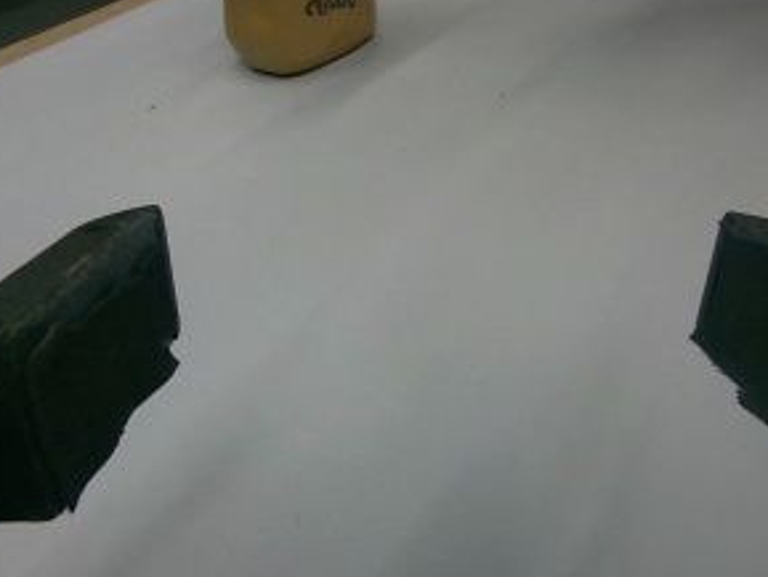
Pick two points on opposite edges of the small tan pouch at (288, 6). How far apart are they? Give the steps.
Actual span ≈ 7.9 cm
Endpoints: (224, 6), (373, 6)
Span in the image = 373 - 224 = 149 px
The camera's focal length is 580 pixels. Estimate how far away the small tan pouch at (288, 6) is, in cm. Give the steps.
Distance from the camera = focal length * actual span / span in the image = 580 * 7.9 / 149 = 30.8 cm
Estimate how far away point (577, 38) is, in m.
0.309
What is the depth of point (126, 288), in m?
0.081
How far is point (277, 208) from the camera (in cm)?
22.8
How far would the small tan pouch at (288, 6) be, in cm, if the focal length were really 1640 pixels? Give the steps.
Distance from the camera = focal length * actual span / span in the image = 1640 * 7.9 / 149 = 87.0 cm
